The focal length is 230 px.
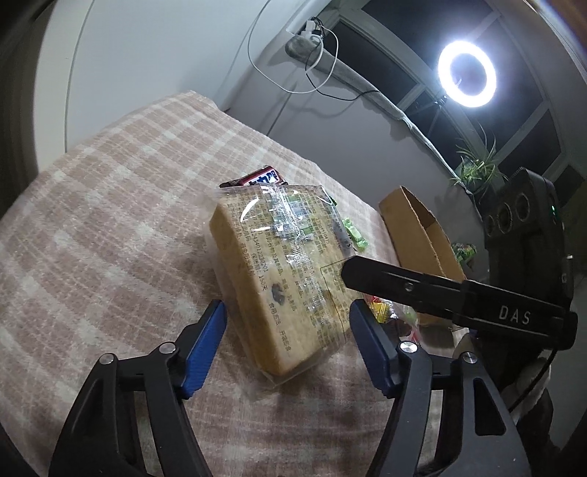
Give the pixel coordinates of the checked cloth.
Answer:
(110, 220)

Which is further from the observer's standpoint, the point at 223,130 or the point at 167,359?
the point at 223,130

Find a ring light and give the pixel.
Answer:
[466,73]

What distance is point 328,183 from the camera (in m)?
0.331

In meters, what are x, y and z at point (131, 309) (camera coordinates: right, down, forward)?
(-0.087, 0.036, 0.099)

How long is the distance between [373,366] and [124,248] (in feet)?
0.491

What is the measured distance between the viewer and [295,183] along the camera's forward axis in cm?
27.4

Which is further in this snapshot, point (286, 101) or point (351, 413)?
point (286, 101)

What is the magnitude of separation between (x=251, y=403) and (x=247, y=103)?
2.457 feet

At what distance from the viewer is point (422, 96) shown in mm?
1023

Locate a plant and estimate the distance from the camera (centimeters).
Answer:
[477, 169], 58.6 centimeters

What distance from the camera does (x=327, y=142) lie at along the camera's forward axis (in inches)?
26.62

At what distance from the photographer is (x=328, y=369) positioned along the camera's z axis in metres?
0.147

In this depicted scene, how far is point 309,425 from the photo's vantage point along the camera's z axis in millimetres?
112

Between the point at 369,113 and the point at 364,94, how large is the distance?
0.212 feet

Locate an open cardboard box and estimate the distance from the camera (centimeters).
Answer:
(418,235), 29.4 centimeters

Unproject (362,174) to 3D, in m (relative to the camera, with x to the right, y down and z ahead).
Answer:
(0.253, -0.244, 0.735)

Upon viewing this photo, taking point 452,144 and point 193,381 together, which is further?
point 452,144

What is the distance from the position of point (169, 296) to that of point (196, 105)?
10.40 inches

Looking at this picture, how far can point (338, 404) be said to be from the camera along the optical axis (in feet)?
0.432

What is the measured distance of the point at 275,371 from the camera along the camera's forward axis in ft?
0.342
